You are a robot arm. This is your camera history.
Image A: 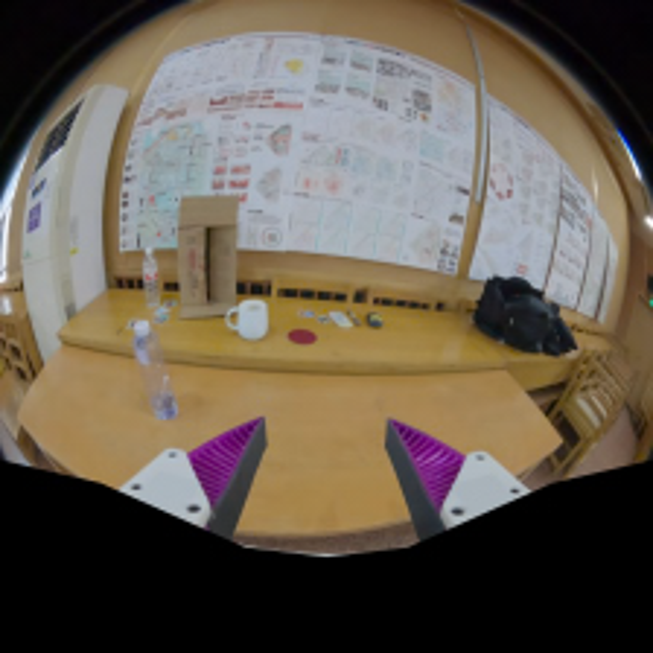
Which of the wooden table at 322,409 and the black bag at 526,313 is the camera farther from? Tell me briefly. Probably the black bag.
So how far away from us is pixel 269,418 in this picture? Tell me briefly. Its depth is about 54.5 cm.
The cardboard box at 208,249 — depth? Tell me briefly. About 82.0 cm from the camera.
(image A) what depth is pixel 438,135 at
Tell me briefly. It's about 81.8 cm away.
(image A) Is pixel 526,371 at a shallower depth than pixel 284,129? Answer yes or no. no
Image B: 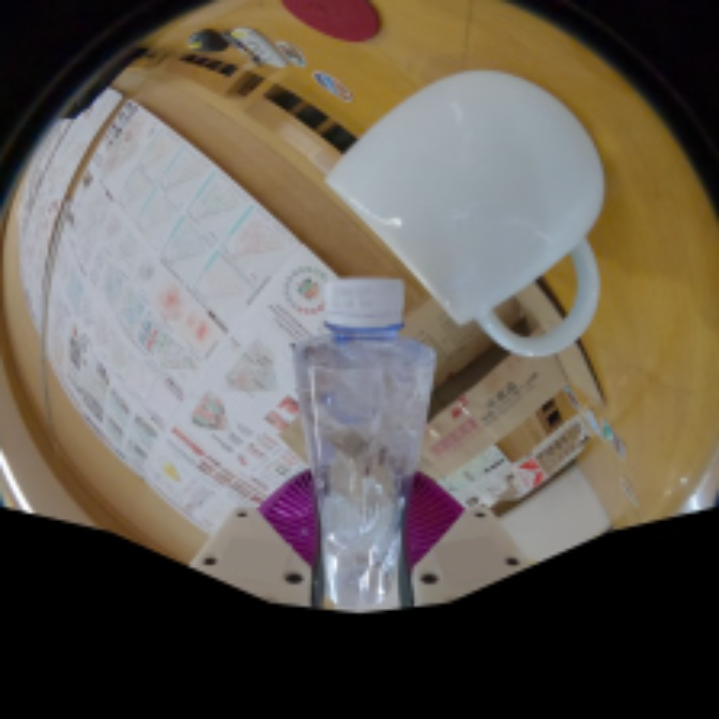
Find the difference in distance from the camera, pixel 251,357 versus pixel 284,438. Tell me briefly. Pixel 251,357 is 11.8 cm farther back.
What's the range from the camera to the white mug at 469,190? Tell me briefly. It's about 6.6 cm away.
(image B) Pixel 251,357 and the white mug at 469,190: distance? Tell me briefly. Approximately 54.9 cm.
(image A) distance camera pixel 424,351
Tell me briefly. It's about 82.1 cm away.
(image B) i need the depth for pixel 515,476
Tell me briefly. Estimated at 40.0 cm.
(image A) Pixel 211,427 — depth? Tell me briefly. Close to 48.5 cm.
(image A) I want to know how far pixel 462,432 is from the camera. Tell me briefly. Around 55.5 cm.
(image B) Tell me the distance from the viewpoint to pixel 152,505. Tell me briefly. Roughly 90.4 cm.
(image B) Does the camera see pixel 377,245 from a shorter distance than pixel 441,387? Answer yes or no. no
